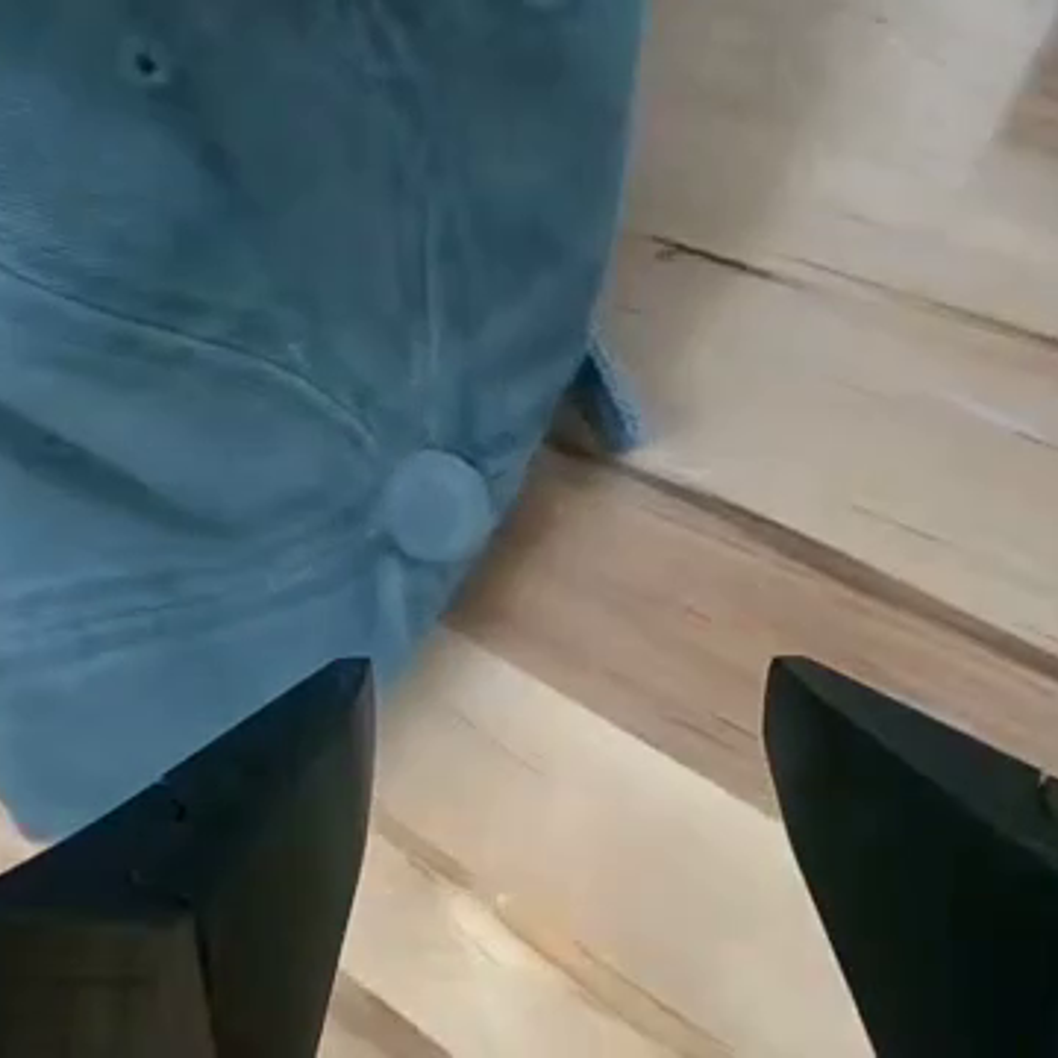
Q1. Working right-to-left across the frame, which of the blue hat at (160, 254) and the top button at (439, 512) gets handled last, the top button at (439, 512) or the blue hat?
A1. the blue hat

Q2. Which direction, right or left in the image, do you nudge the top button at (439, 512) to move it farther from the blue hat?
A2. right

